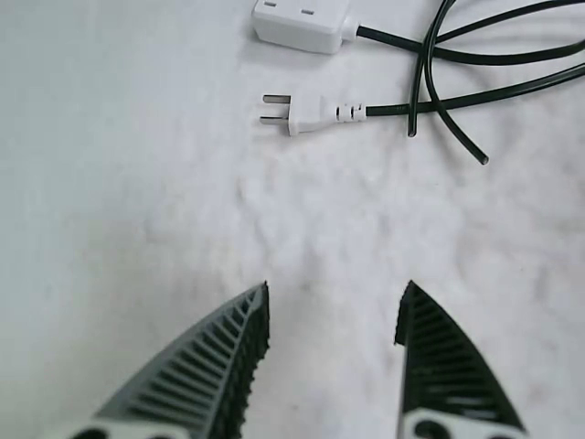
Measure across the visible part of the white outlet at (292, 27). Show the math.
Physical size ≈ 5.0 cm
Edge pixels: (253, 27), (345, 27)
Size in pixels = 345 - 253 = 92 px
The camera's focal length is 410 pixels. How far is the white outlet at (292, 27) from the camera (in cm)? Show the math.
Distance = focal length · physical size / size in pixels = 410 · 5.0 / 92 = 22.3 cm
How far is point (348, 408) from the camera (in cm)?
16.4
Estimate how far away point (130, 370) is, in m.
0.19
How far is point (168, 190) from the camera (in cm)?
21.9
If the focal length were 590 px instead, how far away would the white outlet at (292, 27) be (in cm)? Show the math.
Distance = focal length · physical size / size in pixels = 590 · 5.0 / 92 = 32.1 cm
